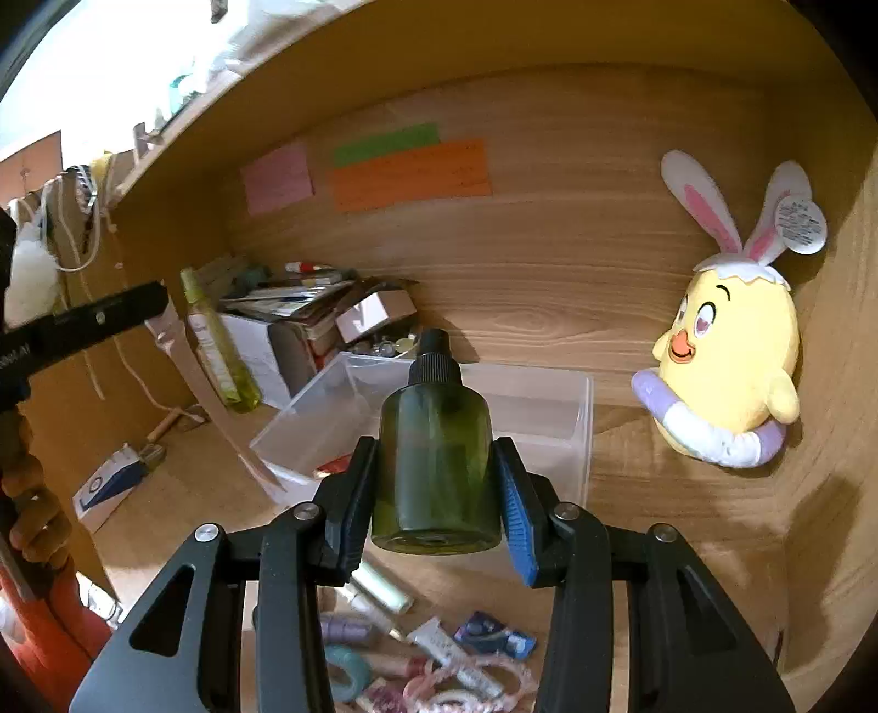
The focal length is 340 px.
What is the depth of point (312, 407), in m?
0.32
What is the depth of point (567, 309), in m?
0.36
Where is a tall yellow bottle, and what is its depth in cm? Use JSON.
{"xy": [239, 392], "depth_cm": 41.8}
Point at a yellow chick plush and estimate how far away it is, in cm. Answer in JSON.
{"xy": [720, 397], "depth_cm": 18.0}
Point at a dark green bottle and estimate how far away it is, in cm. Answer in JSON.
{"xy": [437, 503], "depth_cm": 8.7}
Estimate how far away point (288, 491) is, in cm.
24.9
